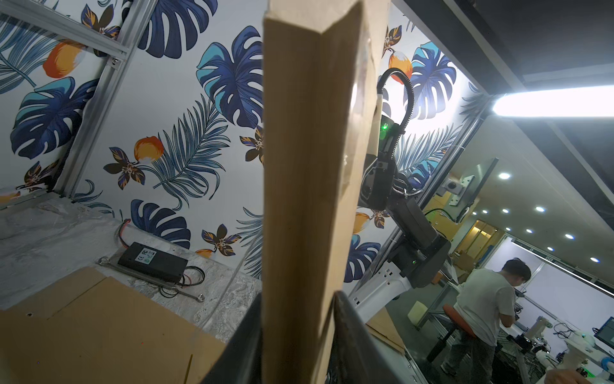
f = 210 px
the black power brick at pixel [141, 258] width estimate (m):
0.062
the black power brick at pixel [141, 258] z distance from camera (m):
0.522
